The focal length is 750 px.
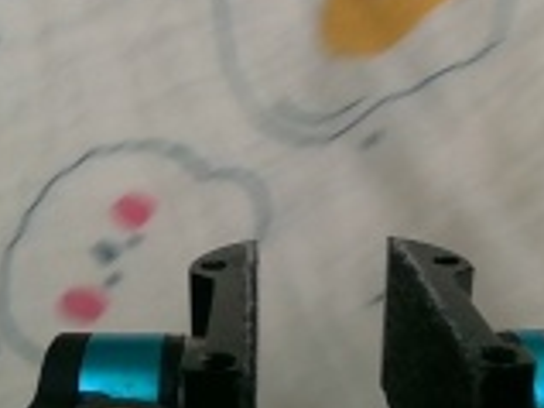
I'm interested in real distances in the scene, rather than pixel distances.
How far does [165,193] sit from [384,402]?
6.2 cm

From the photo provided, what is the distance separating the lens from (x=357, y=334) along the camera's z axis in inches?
5.29

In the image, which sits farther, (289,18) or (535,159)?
(289,18)

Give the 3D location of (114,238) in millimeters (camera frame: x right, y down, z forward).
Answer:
(-32, 7, 149)

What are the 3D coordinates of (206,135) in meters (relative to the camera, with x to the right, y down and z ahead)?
(-0.014, -0.015, 0.163)

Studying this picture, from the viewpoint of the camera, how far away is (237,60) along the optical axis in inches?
6.93

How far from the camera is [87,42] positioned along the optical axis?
0.181 metres

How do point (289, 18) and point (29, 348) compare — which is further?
point (289, 18)

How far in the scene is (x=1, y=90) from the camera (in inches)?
6.84

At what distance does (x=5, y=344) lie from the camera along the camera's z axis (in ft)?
0.446

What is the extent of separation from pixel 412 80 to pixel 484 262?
0.048m

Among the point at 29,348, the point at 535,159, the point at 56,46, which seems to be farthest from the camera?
the point at 56,46

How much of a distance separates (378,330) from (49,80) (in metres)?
0.097

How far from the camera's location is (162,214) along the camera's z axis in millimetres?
151

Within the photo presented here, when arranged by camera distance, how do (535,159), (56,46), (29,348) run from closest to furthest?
(29,348), (535,159), (56,46)

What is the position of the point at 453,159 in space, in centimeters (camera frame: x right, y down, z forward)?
(3.7, -0.9, 15.7)

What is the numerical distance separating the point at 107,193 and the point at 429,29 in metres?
0.084

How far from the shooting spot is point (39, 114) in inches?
6.66

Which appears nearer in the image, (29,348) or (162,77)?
(29,348)

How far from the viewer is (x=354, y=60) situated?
17.4 centimetres

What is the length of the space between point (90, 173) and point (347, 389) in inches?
2.81

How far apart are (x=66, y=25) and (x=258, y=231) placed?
0.255 ft

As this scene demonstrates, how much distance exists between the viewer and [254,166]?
6.22 inches
